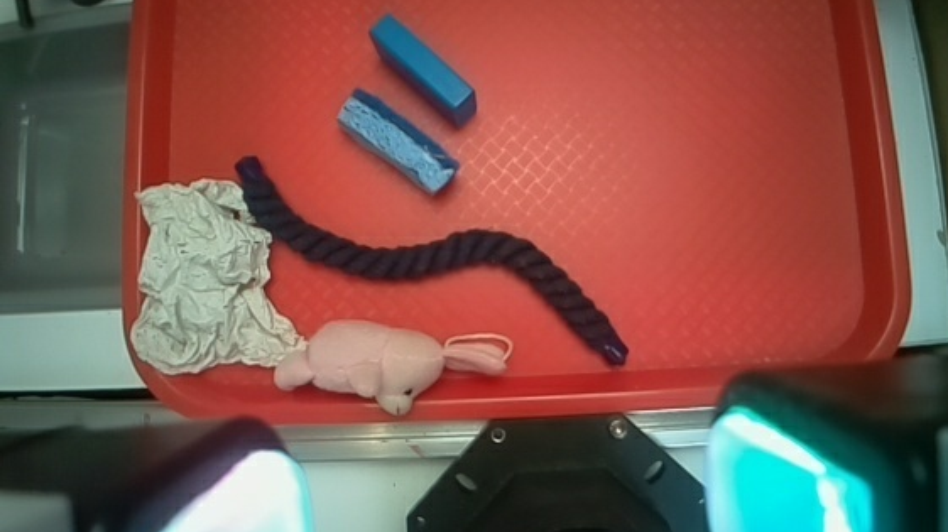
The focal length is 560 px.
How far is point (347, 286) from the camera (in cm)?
29.0
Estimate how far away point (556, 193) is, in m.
0.297
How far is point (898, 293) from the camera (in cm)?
28.3
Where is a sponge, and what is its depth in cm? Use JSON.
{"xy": [397, 141], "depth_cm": 28.2}
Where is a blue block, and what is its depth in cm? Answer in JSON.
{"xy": [421, 66], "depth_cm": 28.2}
